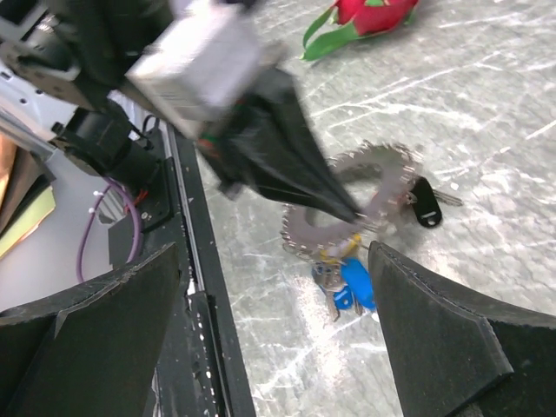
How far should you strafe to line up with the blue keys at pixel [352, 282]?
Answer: It's 2.5 inches right.
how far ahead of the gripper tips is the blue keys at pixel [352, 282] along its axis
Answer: Roughly 2.3 inches ahead of the tips.
